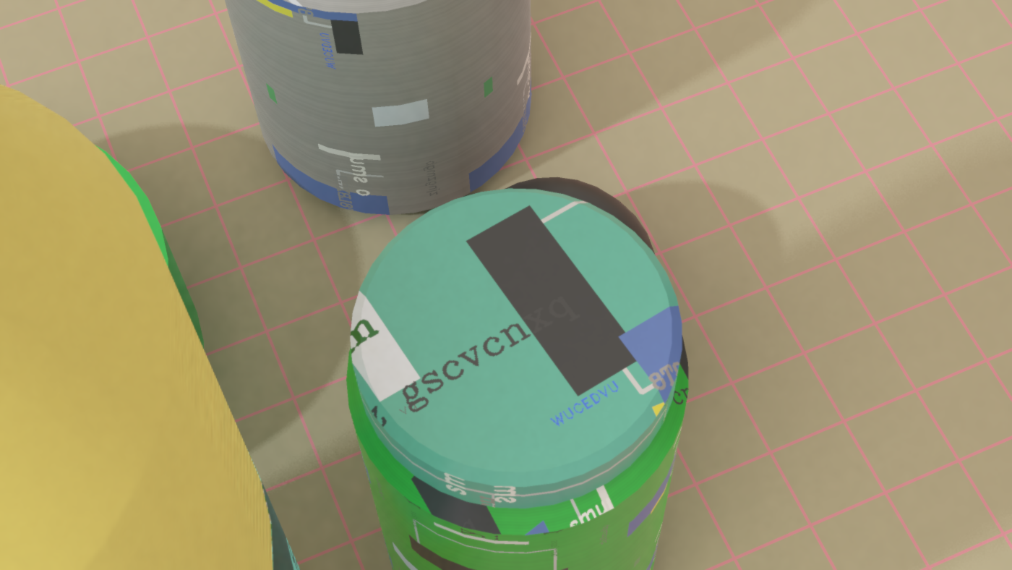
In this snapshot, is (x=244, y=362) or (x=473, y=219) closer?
(x=473, y=219)

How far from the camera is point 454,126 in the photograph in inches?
16.62

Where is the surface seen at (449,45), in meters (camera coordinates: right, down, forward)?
(-0.014, -0.059, 0.391)

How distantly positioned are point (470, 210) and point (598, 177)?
167mm

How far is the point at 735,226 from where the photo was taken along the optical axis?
456mm

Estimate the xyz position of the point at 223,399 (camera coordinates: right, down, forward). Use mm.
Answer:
(-40, 16, 224)

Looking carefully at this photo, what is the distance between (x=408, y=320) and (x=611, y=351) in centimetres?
3.8

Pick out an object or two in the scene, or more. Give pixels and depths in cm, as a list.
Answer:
- jar [518, 387]: 28.5 cm

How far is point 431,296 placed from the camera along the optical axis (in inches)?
11.56

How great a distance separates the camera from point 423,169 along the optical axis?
43.5cm

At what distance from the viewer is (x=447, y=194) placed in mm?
450

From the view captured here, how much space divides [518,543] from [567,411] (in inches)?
1.22

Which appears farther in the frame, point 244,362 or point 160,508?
point 244,362

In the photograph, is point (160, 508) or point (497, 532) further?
point (497, 532)

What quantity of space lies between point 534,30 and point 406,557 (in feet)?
0.68

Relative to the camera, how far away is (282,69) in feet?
1.32

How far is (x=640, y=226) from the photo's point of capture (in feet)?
1.34

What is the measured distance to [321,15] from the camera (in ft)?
1.22
